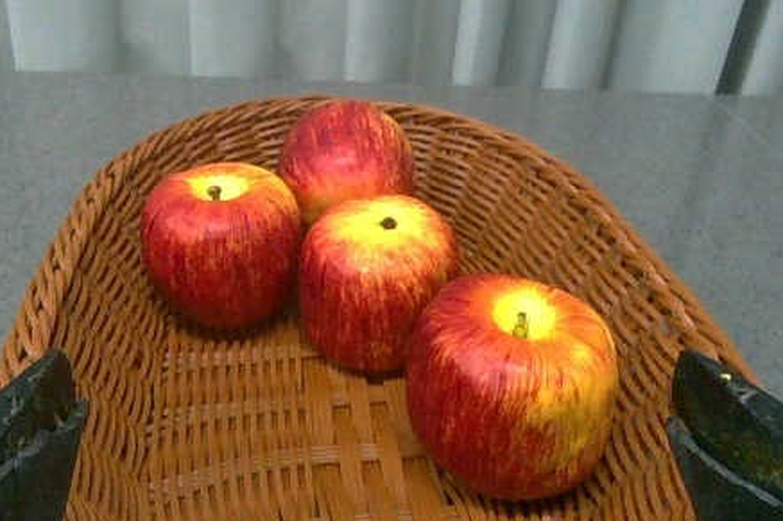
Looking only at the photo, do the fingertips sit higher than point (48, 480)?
yes

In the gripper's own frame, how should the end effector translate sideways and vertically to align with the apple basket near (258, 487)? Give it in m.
left: 0.022, down: 0.140

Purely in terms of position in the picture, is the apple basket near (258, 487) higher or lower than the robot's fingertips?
lower

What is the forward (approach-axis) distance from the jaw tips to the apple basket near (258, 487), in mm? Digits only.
91

